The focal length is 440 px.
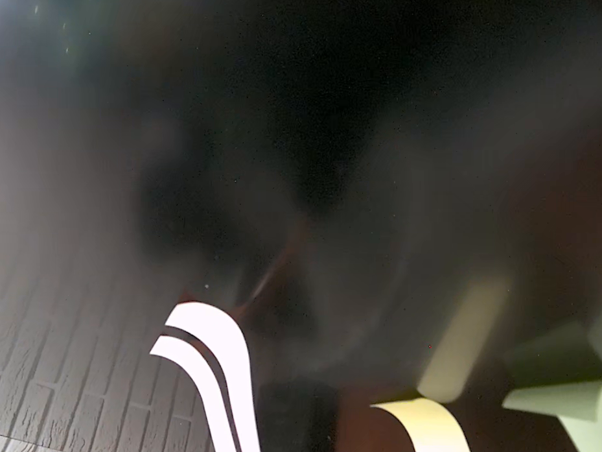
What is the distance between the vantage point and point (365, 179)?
0.064m

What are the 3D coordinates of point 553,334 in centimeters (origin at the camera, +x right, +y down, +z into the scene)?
(5.0, 2.1, 8.9)

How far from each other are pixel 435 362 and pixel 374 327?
0.82 inches

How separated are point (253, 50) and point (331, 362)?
8.6cm

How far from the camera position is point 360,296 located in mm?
88

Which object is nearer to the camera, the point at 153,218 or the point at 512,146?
the point at 512,146

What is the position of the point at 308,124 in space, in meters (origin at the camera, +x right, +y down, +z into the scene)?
(0.001, -0.012, 0.058)

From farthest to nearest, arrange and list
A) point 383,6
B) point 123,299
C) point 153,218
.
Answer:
point 123,299 > point 153,218 > point 383,6

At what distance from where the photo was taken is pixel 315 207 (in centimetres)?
7.0

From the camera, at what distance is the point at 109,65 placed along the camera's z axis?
0.055m

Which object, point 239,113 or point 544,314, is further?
point 544,314

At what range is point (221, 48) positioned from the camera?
0.171ft

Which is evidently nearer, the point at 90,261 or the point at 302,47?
the point at 302,47

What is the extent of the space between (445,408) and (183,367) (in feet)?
0.277

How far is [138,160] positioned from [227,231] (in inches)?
0.75

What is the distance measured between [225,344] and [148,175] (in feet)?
0.202

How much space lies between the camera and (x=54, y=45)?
0.178 feet

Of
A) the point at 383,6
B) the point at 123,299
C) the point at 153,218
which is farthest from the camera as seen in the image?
the point at 123,299

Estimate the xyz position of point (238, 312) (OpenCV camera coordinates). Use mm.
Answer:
(-15, 20, 103)

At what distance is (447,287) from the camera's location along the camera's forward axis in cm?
8.2

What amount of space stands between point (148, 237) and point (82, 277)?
1.20 inches

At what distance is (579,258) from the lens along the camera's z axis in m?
0.070

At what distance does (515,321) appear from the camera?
87 millimetres
